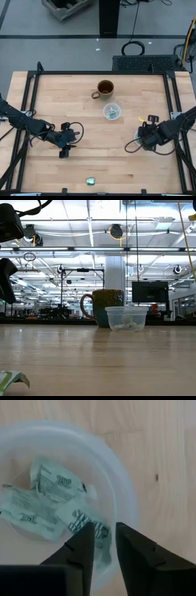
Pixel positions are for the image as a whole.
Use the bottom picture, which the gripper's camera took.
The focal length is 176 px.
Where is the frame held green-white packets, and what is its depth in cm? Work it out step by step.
Pixel: (40, 503)
Edges: (23, 528), (38, 498)
Size in the image = sqrt((38 - 23)^2 + (528 - 498)^2) = 34 px
Physical size: about 2.3 cm
Distance from the camera = focal length * physical size / size in the image = 176 * 2.3 / 34 = 11.9 cm
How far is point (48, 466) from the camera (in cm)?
12.2
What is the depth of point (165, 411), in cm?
15.9
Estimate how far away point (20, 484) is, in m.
0.132
